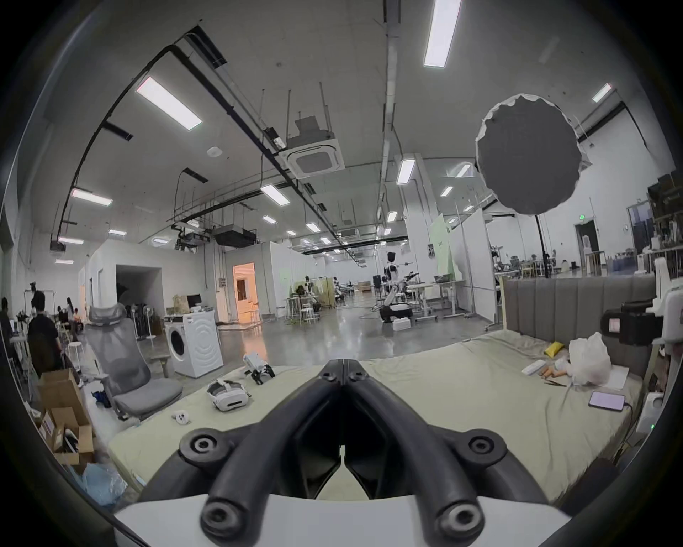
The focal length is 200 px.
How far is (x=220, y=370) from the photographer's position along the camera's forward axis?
2.277 metres

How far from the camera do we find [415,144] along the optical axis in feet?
17.796

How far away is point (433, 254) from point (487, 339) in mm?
5335

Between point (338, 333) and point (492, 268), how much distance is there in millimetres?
3143

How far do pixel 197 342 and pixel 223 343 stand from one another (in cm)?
237.6

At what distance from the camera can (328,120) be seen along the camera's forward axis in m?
4.211

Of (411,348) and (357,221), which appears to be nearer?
(411,348)

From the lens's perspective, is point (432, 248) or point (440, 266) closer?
point (440, 266)

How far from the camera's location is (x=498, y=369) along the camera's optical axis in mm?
679

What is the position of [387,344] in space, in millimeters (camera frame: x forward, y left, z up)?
(2942, -707, -1092)

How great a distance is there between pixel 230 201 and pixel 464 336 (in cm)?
630.3

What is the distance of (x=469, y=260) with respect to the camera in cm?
323.8

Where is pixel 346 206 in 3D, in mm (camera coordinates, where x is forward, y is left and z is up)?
(8515, -184, 2954)

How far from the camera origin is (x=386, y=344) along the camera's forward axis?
2.948 meters

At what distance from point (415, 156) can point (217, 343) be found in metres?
7.657

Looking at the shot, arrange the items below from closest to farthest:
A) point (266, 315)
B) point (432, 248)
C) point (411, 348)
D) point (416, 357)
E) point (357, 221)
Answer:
point (416, 357), point (411, 348), point (432, 248), point (266, 315), point (357, 221)

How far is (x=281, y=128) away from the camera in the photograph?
14.170 feet

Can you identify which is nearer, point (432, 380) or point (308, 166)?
point (432, 380)

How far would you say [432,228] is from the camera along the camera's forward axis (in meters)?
4.634

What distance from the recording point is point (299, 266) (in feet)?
25.932

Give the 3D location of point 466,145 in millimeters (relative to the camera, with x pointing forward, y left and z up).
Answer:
(5136, -4295, 4430)

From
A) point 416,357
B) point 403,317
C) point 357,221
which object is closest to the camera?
point 416,357

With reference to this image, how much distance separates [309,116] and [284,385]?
18.280ft
